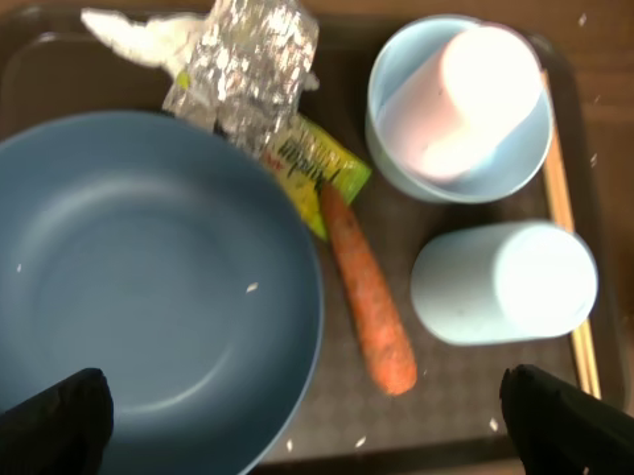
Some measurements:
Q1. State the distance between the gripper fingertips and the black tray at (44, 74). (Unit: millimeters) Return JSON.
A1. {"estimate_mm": 275}

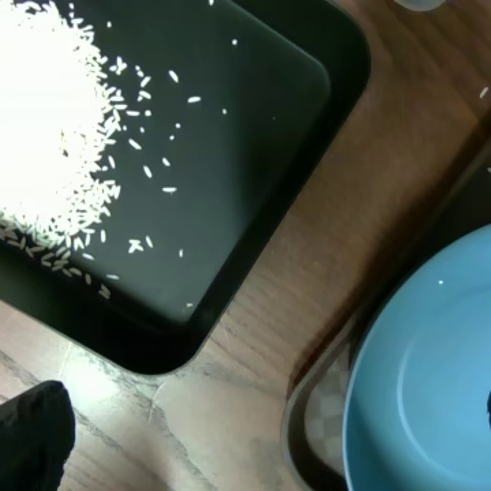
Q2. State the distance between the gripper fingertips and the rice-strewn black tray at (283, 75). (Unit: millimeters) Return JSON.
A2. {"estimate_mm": 181}

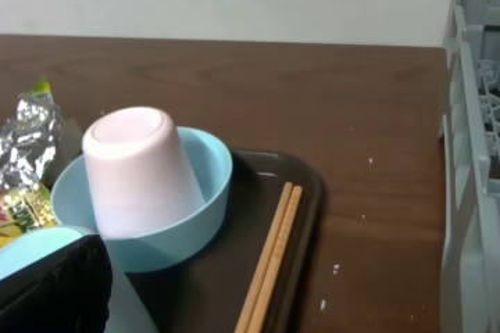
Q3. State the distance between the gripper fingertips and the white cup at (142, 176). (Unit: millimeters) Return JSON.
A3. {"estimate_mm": 210}

